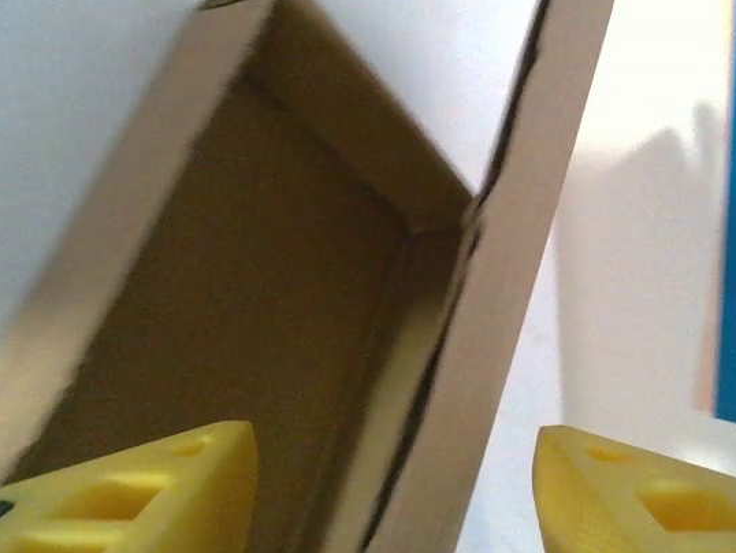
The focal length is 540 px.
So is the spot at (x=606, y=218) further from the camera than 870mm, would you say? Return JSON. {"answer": false}
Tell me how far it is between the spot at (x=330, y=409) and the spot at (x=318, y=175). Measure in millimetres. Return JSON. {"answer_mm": 114}
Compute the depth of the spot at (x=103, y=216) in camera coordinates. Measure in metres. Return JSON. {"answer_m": 0.164}
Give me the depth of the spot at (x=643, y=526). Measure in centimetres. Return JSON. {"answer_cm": 6.1}
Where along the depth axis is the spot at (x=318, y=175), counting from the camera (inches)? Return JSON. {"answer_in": 9.7}
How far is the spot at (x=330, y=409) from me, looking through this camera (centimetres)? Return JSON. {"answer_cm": 26.8}
